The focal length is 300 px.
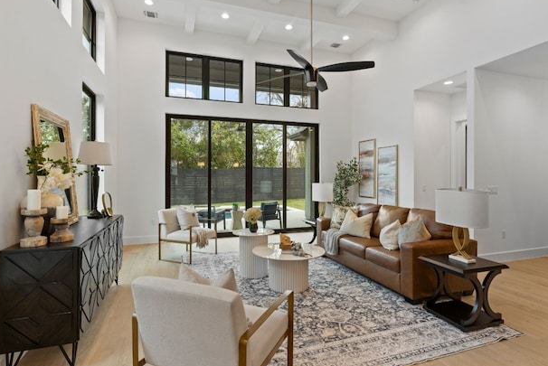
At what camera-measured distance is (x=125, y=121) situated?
235 inches

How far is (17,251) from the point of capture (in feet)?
6.68

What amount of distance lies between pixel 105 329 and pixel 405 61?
656cm

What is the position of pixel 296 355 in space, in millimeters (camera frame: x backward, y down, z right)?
(-2260, 1304, 168)

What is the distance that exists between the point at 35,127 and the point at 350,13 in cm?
560

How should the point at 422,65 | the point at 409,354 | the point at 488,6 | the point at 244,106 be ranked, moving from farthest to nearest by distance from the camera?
the point at 244,106 > the point at 422,65 > the point at 488,6 > the point at 409,354

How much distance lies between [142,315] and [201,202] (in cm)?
512

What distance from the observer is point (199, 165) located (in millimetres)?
6574

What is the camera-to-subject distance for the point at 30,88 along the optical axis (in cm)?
253

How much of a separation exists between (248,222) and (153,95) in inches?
144

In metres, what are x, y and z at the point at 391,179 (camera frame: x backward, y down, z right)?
(-6.39, -0.08, 2.51)

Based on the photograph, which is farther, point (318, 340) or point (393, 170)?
point (393, 170)

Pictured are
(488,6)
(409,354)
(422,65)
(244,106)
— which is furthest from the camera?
(244,106)

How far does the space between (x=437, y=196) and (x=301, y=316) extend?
1763 millimetres

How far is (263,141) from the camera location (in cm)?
716

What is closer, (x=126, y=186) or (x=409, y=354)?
(x=409, y=354)

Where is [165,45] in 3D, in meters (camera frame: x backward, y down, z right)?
(-6.26, -2.88, -2.26)

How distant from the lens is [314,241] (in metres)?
6.19

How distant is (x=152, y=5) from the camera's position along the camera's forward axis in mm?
5520

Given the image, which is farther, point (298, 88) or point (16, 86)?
point (298, 88)

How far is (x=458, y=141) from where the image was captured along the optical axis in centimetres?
600

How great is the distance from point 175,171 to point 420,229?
491 centimetres

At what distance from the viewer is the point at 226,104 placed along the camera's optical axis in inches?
265
